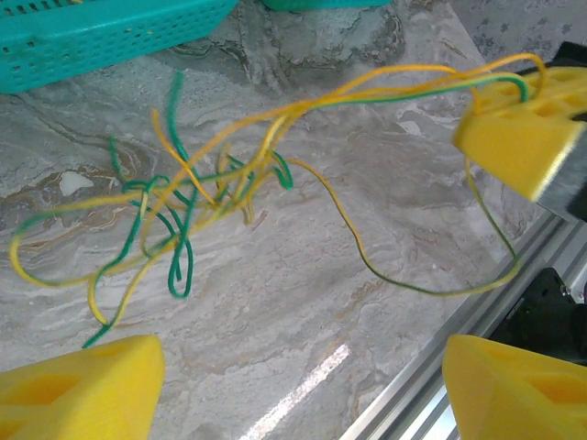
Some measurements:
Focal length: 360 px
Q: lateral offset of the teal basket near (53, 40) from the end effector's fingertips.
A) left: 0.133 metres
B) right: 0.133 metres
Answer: A) left: 0.133 metres
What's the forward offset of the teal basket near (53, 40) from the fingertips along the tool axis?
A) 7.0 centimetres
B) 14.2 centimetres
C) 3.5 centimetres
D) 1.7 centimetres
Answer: B) 14.2 centimetres
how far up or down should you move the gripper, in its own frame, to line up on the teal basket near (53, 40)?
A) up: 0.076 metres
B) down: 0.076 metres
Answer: A) up: 0.076 metres
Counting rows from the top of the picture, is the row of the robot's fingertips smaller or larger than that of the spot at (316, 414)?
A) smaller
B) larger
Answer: A) smaller
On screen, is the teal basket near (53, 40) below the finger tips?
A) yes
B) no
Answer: B) no
